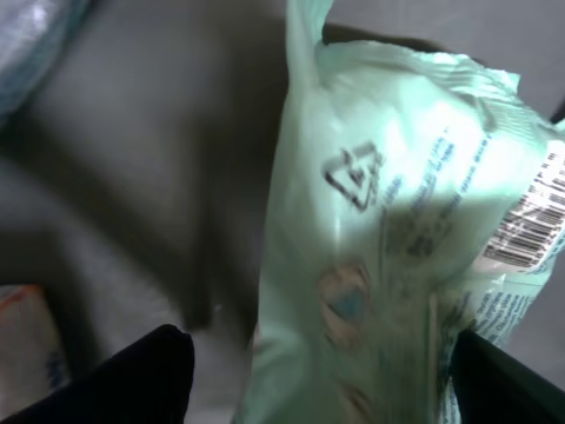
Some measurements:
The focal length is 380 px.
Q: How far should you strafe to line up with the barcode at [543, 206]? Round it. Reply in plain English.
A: Close to 5 cm right.
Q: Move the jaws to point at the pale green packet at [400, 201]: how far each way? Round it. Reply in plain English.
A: Roughly 2 cm right and 4 cm up.
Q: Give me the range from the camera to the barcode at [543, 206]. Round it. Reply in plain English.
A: 8 cm, roughly.
